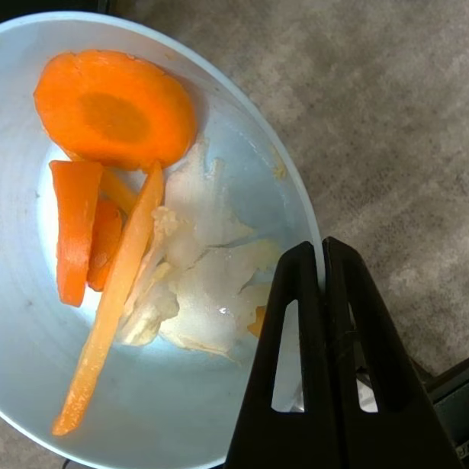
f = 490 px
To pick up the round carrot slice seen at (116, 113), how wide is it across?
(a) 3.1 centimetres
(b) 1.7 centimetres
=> a
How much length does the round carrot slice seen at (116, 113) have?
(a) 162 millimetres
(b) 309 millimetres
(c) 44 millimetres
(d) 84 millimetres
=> c
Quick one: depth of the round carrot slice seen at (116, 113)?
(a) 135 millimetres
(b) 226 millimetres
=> a
